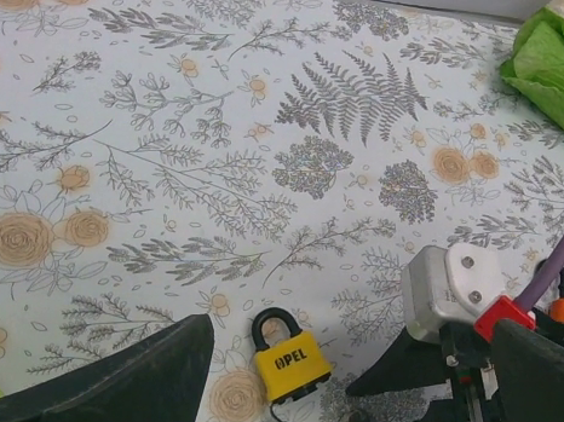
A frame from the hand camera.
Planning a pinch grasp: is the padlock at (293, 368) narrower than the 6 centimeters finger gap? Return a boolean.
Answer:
true
